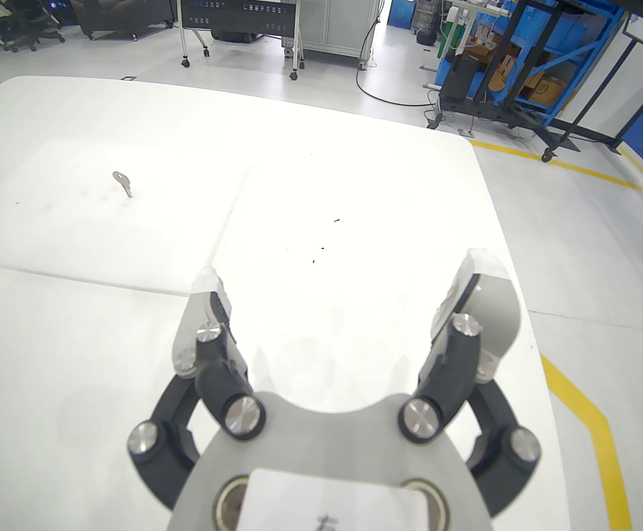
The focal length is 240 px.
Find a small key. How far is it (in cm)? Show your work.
Position in the image: (121, 177)
Edge pixels: (115, 170), (131, 191)
Span in pixels = sqrt((131 - 115)**2 + (191 - 170)**2) = 26 px
Actual span ~ 3.0 cm
Distance from the camera = focal length * actual span / span in pixels = 240 * 3.0 / 26 = 27.7 cm
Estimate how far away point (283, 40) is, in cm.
259.9
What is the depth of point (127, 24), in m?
2.755
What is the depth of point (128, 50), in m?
2.592
